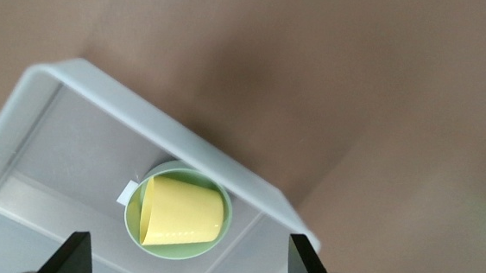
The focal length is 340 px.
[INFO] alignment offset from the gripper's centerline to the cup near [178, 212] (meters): left 0.025; down 0.055
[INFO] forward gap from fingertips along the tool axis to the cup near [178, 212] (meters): 0.174
